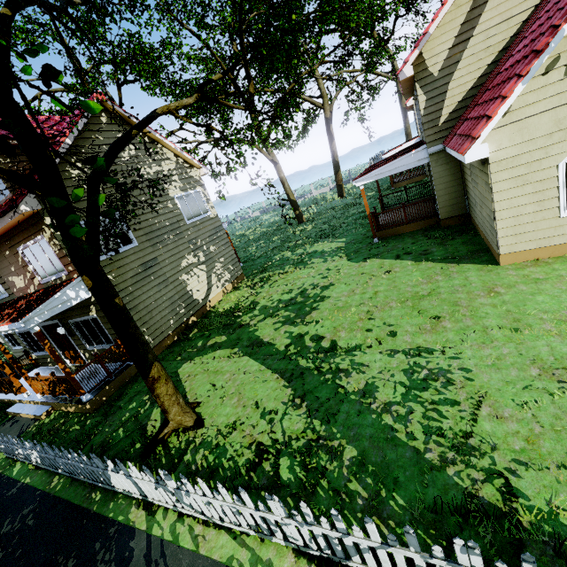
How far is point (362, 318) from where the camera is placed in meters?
8.20

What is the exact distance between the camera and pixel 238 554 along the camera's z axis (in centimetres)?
399

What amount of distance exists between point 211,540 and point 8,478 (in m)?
7.12

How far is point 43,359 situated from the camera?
13.5 meters

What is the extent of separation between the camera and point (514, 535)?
308 cm

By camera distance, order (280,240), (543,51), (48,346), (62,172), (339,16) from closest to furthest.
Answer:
(543,51) < (48,346) < (62,172) < (280,240) < (339,16)

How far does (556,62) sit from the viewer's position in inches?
235

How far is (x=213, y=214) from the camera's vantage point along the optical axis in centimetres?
1548

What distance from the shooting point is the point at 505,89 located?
6.35 metres

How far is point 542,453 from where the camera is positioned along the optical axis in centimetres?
370

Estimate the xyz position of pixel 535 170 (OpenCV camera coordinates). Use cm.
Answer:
(608, -272, 684)

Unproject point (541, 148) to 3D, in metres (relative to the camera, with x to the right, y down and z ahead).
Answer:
(6.04, -3.16, 6.63)

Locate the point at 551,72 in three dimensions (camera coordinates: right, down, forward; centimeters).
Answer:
(573, -452, 606)

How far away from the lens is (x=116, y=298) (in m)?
5.57

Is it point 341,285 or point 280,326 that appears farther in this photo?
point 341,285

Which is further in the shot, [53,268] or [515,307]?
[53,268]

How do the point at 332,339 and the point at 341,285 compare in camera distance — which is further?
the point at 341,285

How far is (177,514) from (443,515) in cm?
417

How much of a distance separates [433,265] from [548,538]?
7.71 m

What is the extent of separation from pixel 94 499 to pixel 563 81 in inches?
520

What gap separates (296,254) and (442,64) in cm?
1077

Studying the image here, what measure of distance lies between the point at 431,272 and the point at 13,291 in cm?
1597

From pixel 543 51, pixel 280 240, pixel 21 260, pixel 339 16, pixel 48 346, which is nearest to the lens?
pixel 543 51
